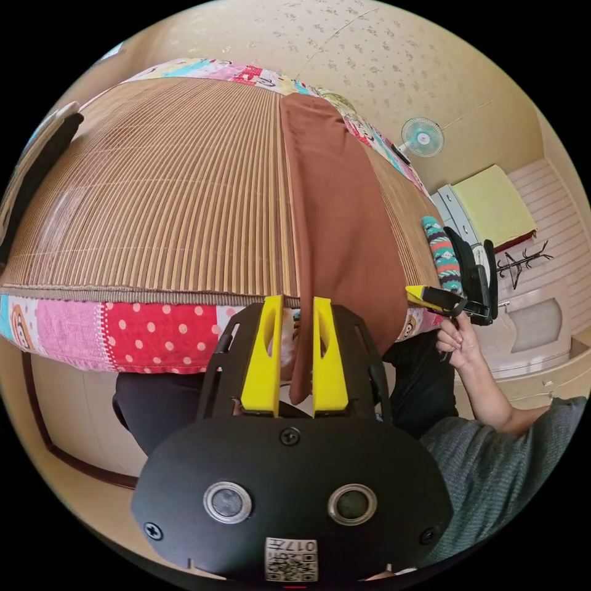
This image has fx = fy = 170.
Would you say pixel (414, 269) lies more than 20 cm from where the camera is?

yes

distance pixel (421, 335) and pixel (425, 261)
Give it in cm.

about 29.3 cm

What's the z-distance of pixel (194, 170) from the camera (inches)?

about 7.9 in

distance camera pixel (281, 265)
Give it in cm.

about 23.5 cm

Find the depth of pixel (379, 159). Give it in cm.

about 67.3 cm

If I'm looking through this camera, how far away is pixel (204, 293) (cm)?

about 17.7 cm

